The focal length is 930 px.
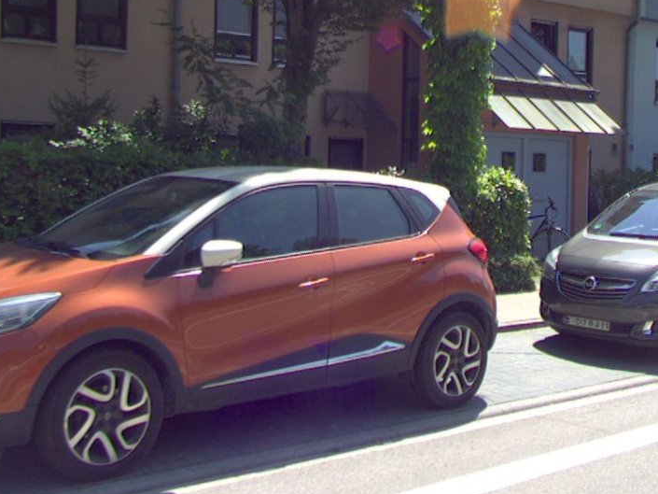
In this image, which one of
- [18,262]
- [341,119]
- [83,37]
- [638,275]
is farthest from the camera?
[341,119]

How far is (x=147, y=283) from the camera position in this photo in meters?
4.93

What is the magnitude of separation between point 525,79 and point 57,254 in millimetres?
11880

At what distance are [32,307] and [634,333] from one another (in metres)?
5.44

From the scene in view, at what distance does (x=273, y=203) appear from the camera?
5.59m

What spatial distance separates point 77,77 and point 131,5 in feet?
4.72

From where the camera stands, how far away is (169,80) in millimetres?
15263

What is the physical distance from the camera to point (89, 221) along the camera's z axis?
573 cm

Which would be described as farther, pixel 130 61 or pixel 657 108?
pixel 657 108

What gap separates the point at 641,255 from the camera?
8.42m

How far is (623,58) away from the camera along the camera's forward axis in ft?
69.0

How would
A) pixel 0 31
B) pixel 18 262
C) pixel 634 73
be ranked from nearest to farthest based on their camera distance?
pixel 18 262
pixel 0 31
pixel 634 73

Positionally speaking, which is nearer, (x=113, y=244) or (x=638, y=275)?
(x=113, y=244)

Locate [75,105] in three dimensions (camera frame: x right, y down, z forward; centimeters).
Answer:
(-330, -178, 1206)

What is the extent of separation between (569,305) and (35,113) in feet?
29.9

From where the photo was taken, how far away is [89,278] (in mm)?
4769

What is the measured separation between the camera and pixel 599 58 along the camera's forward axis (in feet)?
67.8

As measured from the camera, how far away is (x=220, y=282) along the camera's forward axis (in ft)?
17.0

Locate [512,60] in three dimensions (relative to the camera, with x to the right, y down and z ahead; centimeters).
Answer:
(329, -322, 1630)

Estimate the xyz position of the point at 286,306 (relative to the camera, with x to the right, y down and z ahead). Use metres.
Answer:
(-0.25, 0.33, 5.44)

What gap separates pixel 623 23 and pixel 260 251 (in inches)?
708

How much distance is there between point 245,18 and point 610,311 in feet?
32.3
